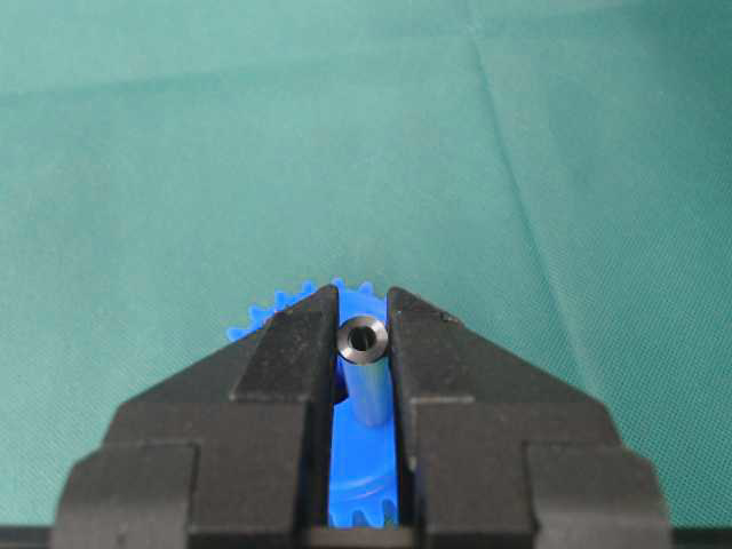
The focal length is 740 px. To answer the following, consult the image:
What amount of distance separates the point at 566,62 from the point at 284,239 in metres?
0.14

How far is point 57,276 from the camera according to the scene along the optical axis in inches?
10.79

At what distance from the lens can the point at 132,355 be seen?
0.26 metres

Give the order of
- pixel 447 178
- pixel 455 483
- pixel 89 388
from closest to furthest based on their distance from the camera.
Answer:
pixel 455 483, pixel 89 388, pixel 447 178

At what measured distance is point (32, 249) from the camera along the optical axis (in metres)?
0.28

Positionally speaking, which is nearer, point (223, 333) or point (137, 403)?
point (137, 403)

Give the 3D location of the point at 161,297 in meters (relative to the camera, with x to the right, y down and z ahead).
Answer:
(-0.072, 0.005, 0.270)

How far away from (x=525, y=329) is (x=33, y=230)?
7.38 inches

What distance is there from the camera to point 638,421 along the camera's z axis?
24.5 centimetres

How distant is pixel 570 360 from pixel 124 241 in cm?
16.8

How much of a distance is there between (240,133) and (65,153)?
0.232 feet

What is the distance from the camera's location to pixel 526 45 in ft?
1.05

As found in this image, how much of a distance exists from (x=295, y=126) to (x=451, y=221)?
0.08 meters

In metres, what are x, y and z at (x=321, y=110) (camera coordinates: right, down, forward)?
(-0.016, -0.072, 0.306)

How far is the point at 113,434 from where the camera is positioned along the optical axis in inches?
3.37

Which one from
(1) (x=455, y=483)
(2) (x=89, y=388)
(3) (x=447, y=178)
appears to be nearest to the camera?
(1) (x=455, y=483)

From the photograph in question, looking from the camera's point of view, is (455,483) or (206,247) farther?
(206,247)

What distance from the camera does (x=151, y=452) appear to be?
0.270 ft

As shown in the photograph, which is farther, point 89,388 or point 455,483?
point 89,388

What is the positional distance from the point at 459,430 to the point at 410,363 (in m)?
0.03

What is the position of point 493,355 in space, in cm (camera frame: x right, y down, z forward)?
(2.0, 1.1, 11.2)

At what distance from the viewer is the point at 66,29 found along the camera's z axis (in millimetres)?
328

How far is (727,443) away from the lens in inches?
9.48
